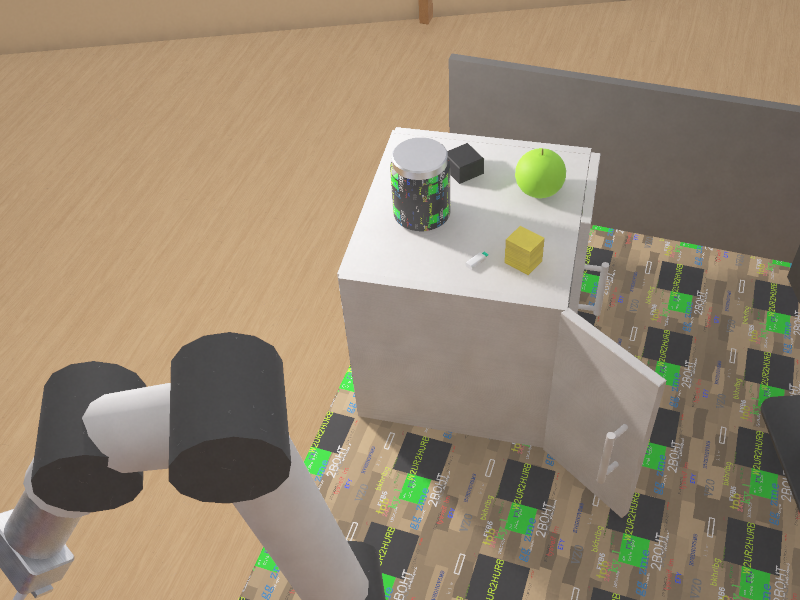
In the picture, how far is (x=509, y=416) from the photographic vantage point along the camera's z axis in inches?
52.03

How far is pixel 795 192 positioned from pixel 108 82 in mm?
2719

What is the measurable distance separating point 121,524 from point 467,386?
4.249 ft

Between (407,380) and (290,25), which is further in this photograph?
(290,25)

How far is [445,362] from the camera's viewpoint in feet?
4.136

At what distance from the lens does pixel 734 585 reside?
1.204 metres

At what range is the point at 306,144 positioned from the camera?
10.484ft

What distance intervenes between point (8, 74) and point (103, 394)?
10.564 ft

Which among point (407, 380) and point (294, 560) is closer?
point (294, 560)

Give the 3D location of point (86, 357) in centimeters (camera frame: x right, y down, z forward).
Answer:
(-90.7, 16.6, 258.6)

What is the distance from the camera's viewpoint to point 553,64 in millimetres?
3453

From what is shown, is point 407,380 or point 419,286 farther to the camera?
point 407,380

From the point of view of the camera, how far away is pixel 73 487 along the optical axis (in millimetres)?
799

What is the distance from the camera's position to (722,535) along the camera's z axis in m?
1.253

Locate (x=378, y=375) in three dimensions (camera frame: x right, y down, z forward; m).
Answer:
(-0.032, 0.112, 1.322)

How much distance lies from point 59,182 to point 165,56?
799 millimetres

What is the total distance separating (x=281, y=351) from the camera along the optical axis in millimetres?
2566
